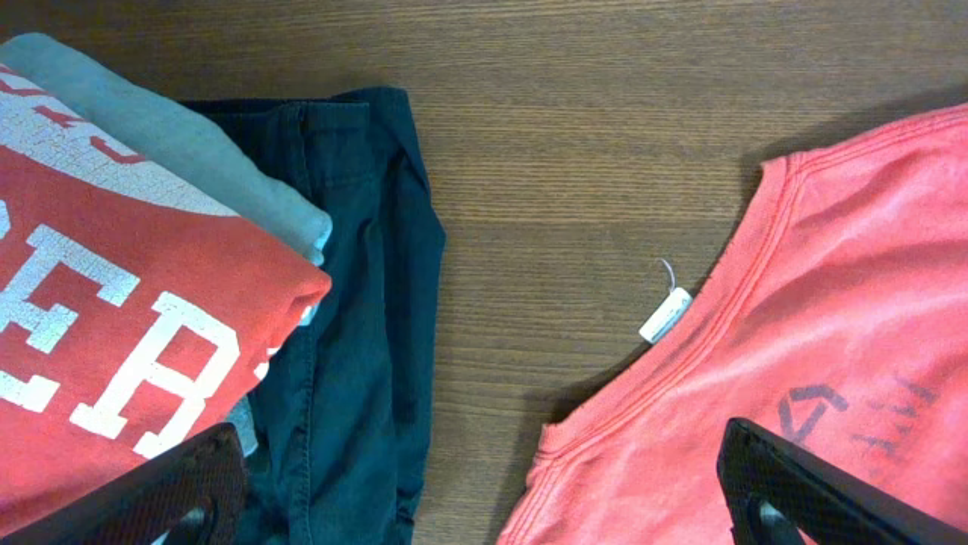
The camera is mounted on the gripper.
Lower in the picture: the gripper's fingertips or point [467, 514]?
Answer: point [467, 514]
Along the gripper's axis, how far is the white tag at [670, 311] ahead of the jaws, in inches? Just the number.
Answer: 6.1
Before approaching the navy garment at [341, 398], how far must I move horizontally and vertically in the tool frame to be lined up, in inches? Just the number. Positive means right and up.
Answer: -2.7, -3.3
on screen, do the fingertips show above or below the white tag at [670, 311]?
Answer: below
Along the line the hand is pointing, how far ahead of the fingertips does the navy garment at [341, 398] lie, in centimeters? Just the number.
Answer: 11.1
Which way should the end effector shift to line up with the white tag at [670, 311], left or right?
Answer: right
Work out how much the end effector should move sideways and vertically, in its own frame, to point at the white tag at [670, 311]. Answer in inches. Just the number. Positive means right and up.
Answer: 3.9, -2.4
